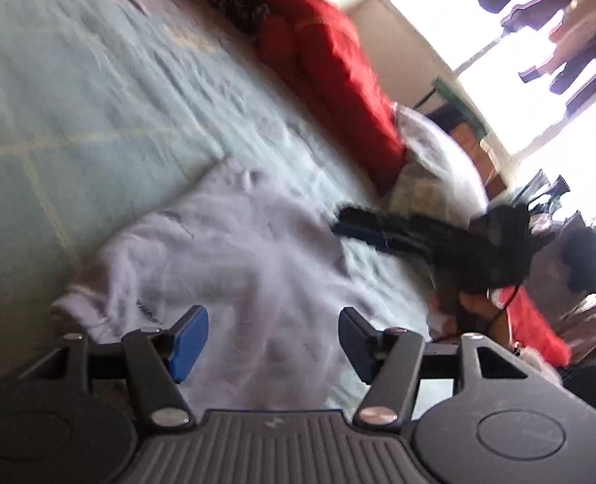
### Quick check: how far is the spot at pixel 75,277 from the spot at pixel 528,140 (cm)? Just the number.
281.3

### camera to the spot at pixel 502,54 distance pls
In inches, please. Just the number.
76.7

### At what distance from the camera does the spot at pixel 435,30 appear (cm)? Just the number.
205.3

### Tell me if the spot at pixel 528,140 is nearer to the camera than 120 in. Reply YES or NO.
YES.

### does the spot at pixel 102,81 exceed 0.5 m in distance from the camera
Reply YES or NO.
NO.

